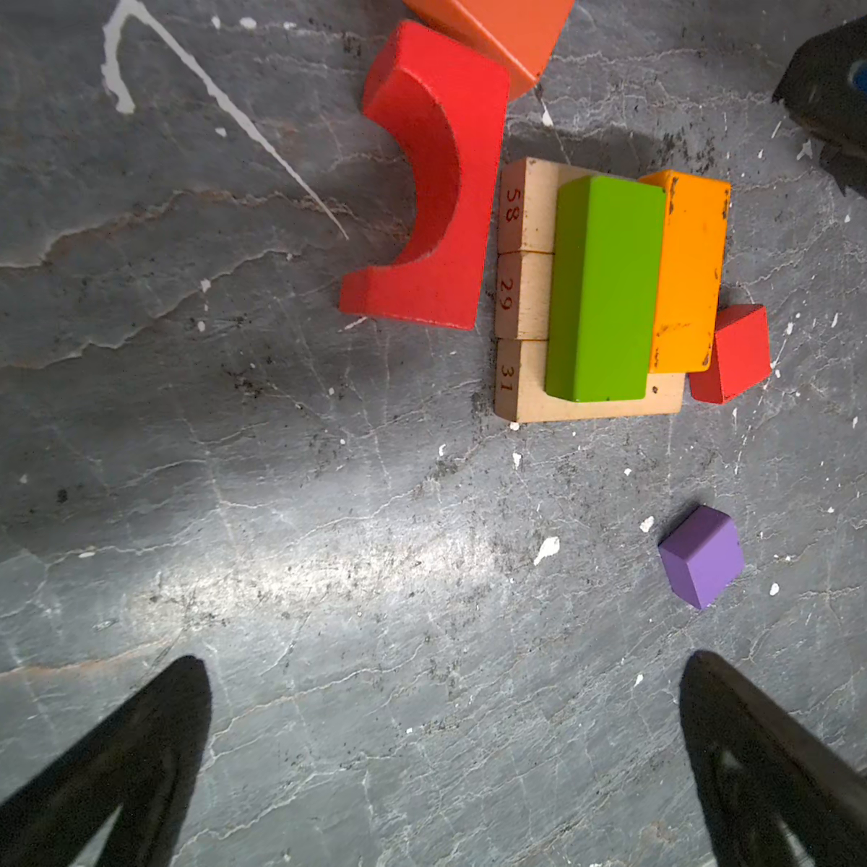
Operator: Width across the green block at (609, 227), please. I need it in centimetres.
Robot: 3.3 centimetres.
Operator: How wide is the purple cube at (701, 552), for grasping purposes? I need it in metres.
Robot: 0.037 metres.
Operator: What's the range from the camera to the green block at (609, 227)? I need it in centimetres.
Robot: 13.9 centimetres.
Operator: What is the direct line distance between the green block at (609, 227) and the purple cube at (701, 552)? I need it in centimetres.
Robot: 13.7 centimetres.
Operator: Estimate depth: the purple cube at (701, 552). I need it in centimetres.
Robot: 20.4 centimetres.
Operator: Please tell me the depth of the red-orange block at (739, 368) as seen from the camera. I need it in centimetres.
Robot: 19.5 centimetres.
